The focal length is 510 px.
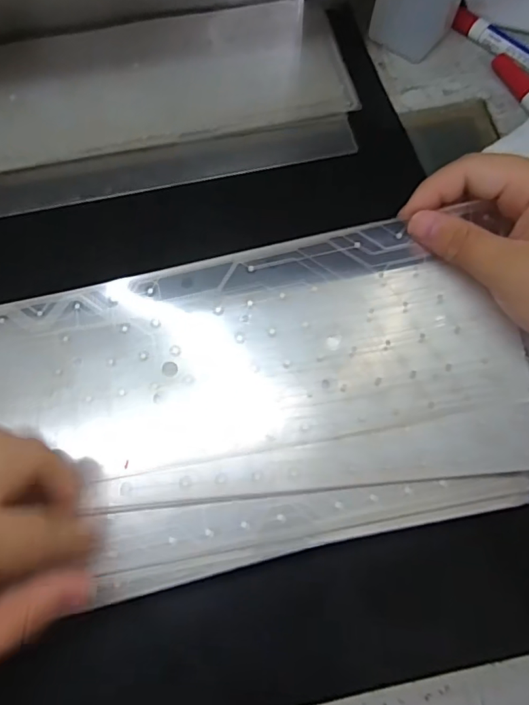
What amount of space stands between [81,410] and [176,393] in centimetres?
5.4

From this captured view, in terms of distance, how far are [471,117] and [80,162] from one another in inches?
11.88

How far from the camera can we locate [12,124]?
371mm

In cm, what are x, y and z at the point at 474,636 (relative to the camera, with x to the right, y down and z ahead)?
(10.6, 14.3, 28.2)

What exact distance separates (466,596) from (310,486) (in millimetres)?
103

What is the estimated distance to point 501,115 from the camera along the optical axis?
0.395 meters

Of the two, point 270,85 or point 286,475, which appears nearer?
point 286,475

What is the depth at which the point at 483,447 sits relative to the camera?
0.275 metres

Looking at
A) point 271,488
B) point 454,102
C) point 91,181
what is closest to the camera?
point 271,488

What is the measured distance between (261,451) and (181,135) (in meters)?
0.240

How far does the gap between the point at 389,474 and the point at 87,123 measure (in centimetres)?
33.2

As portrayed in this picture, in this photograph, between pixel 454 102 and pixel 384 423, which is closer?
pixel 384 423

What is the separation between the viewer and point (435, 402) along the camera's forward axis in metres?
0.281

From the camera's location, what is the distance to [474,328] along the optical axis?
0.284 m

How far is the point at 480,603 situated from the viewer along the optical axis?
0.941ft

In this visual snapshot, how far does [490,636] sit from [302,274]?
0.687 ft

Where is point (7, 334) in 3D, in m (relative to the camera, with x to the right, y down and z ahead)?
(-0.154, -0.011, 0.298)

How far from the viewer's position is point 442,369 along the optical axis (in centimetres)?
28.5

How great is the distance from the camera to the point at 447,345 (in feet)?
0.937

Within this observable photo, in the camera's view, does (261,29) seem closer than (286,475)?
No

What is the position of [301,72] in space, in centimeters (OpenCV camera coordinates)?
(3.0, -22.3, 38.8)

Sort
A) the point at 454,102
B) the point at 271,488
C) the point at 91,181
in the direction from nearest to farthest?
the point at 271,488 < the point at 91,181 < the point at 454,102

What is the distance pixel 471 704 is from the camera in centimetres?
27.3
